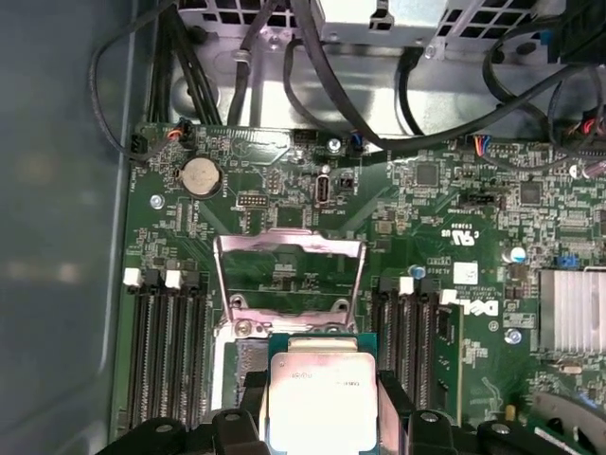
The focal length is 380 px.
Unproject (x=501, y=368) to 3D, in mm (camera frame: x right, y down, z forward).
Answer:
(107, 73, 199)

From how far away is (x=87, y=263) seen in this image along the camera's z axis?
172mm

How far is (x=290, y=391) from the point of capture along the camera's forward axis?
146 mm

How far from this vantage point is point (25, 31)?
0.419 ft

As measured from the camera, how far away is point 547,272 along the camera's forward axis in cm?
19.6

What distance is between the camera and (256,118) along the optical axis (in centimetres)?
22.3

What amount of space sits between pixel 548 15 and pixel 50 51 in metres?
0.23

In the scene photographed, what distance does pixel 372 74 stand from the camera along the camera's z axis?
224 mm

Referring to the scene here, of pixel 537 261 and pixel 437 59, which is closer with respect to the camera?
pixel 537 261

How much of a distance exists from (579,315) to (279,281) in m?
0.15

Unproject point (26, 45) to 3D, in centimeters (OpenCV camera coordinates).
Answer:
(-9.5, -6.4, 12.8)

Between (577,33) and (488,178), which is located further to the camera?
(488,178)

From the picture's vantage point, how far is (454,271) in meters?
0.20

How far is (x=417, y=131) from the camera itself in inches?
8.36

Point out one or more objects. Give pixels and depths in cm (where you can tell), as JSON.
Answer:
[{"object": "green circuit board", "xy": [284, 181], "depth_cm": 20.5}, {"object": "thin silvery cpu cover", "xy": [289, 244]}]

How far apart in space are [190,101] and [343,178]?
103mm

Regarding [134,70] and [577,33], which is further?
[134,70]

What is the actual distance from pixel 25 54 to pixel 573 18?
21.2 centimetres
